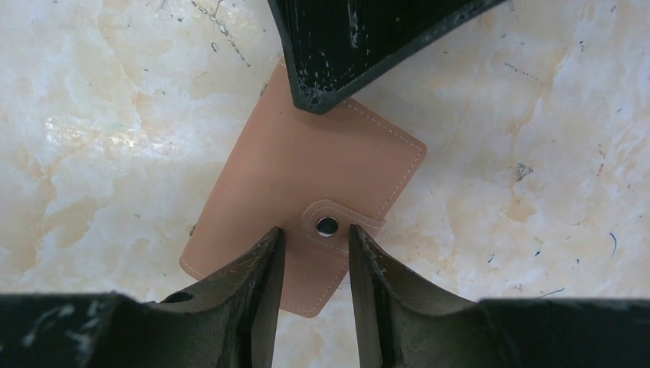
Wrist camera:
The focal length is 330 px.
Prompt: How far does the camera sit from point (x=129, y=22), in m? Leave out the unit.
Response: 0.130

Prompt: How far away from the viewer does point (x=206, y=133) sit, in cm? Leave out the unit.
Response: 14.9

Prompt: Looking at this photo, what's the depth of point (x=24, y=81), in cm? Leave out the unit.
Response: 13.0

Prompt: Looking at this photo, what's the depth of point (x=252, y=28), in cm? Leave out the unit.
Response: 13.8

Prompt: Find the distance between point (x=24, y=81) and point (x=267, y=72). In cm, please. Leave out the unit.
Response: 9.5

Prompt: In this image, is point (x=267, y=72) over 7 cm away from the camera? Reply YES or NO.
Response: YES

